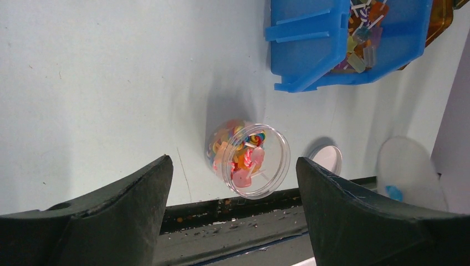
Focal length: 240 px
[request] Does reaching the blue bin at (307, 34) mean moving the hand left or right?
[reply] right
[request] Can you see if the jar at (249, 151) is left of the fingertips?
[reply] no
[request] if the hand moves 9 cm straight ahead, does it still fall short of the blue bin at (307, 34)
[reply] yes
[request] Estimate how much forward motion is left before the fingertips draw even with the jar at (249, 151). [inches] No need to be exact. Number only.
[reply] 3
